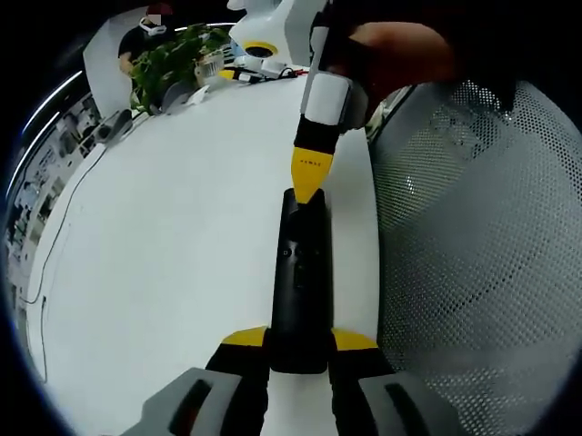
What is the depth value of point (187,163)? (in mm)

It's about 224 mm away.

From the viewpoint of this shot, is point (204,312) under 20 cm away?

yes

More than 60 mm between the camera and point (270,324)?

yes

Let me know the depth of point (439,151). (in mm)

It's about 128 mm away.

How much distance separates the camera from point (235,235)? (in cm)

I'd estimate 16.2 cm.

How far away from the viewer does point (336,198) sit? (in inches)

Maybe 7.2 in.

